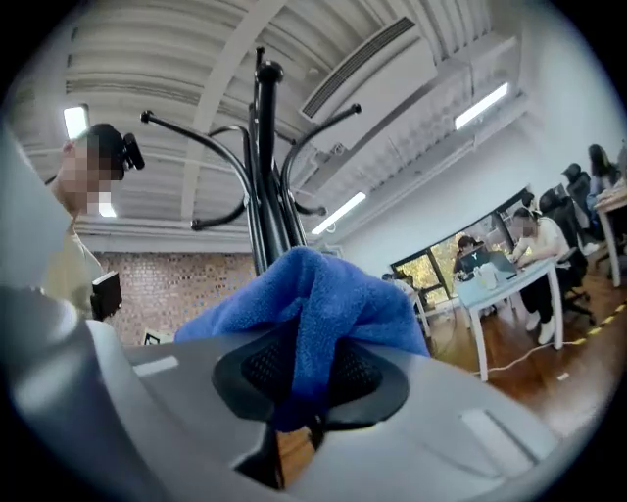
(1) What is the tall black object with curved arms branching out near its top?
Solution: It is a coat stand.
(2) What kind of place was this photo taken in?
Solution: An indoor office or workshop
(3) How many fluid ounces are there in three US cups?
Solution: There are 24 US fluid ounces in three US cups.
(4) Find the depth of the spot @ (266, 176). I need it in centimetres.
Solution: The depth of the spot @ (266, 176) is 15 cm.
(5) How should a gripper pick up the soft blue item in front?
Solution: Pinch a raised fold of the fabric and lift it slowly so it doesn't snag.
